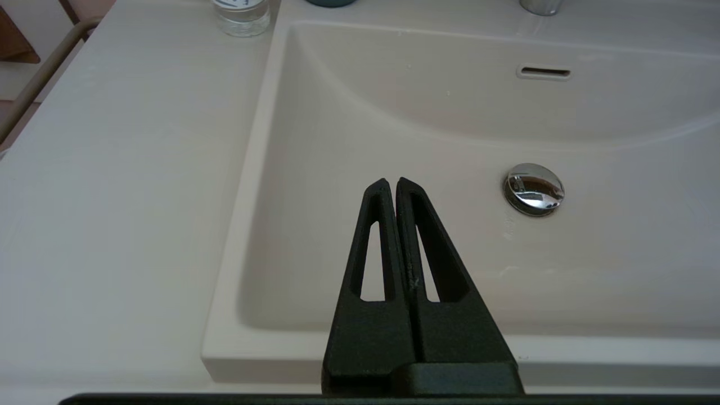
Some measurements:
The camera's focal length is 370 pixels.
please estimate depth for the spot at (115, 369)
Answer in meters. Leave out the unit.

0.246

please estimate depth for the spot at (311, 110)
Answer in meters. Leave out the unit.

0.398

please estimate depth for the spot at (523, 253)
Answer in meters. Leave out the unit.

0.396

